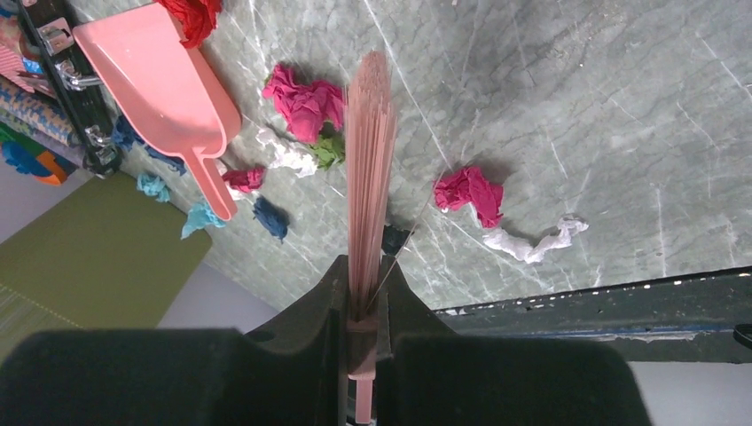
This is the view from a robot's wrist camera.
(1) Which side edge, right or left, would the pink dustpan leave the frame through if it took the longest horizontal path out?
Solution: Right.
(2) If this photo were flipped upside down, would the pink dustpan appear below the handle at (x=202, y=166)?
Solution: Yes.
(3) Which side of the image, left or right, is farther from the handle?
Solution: Right.
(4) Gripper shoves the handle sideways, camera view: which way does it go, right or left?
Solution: Left.
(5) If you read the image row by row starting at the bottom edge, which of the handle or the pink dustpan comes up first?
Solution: The handle.
